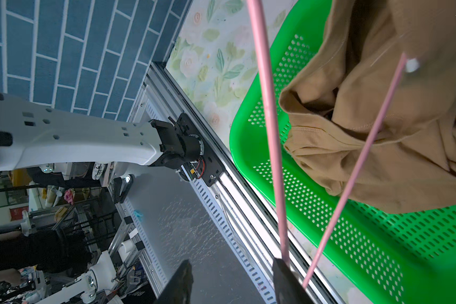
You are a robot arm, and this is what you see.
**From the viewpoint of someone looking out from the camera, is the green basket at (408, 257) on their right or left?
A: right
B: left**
A

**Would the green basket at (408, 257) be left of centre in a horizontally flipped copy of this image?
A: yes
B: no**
A

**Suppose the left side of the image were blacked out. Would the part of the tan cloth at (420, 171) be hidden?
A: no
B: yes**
A

